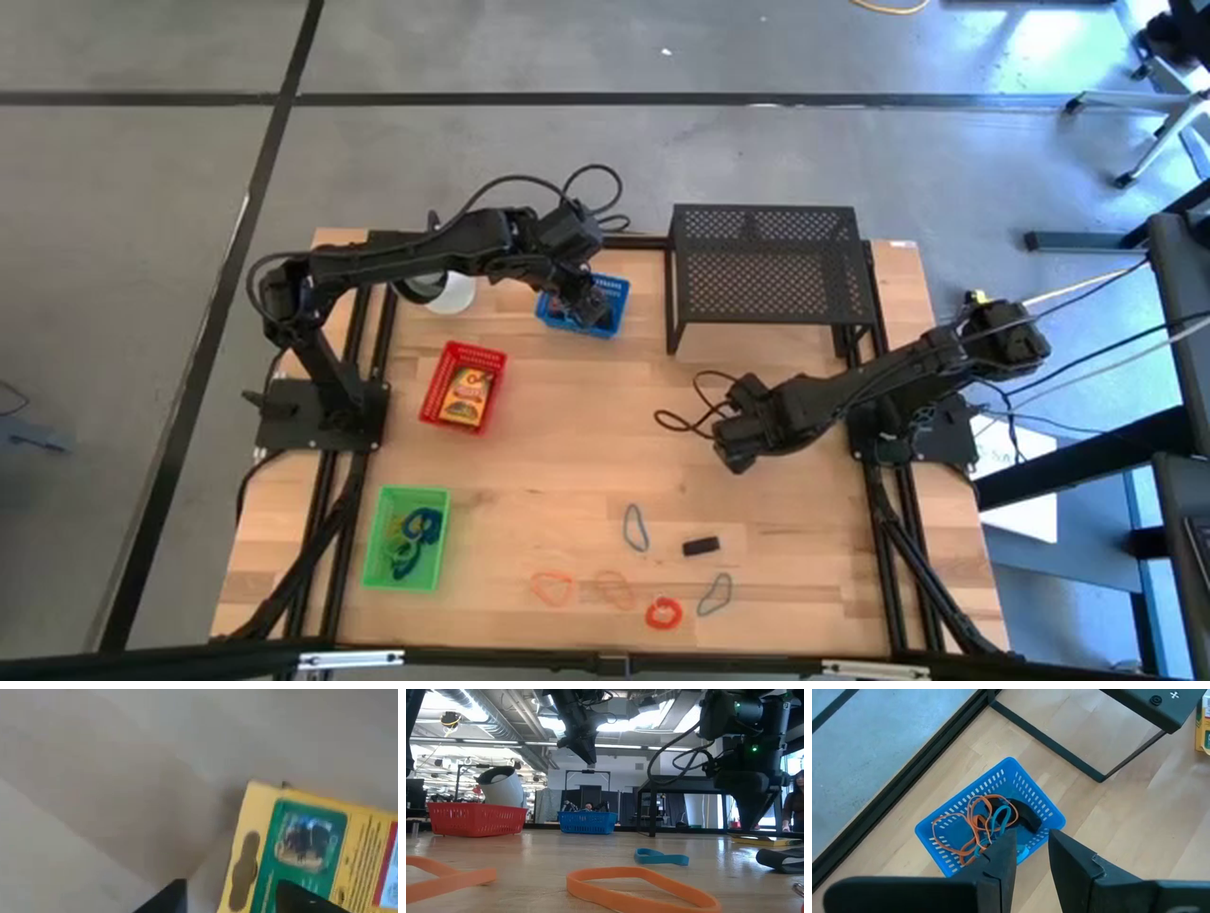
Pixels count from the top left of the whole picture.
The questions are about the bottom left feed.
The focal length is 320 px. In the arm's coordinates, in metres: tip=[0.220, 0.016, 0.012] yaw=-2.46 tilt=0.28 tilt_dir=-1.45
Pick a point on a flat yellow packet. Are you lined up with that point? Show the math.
Flat yellow packet: pixel (346, 885)
Going straight down, the gripper lands at: (230, 885)
Gap right in the image ≈ 0.047 m
Gap up in the image ≈ -0.002 m
Image right, in the arm's axes = (cos(yaw), sin(yaw)) = (cos(-2.46), sin(-2.46)) = (-0.777, -0.630)
Image up, in the arm's axes = (-sin(yaw), cos(yaw)) = (0.630, -0.777)
Move = gap right × image right + gap up × image up = 0.047 × (-0.777, -0.630) + (-0.002) × (0.630, -0.777) = (-0.038, -0.028) m
New position = tip + move = (0.220, 0.016) + (-0.038, -0.028) = (0.182, -0.012) m
Length of the move = √((-0.038)² + (-0.028)²) = 0.047 m
Lined up (within 0.02 m)? 0.047 ≥ 0.02, so no
